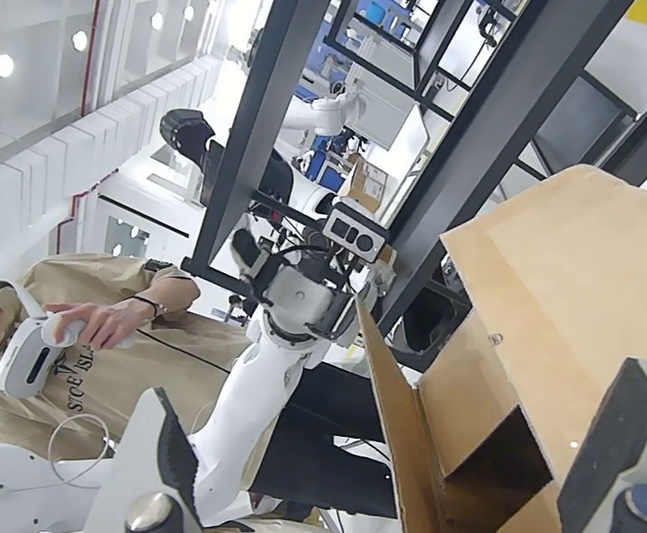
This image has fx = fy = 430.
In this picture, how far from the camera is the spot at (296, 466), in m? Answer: 0.915m
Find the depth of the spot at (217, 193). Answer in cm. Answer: 66.6cm
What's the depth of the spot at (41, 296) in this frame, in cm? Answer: 95.0cm
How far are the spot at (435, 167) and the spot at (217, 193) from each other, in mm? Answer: 456mm
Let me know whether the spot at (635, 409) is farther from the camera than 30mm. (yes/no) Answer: yes
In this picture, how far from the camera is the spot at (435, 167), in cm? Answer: 91.1cm
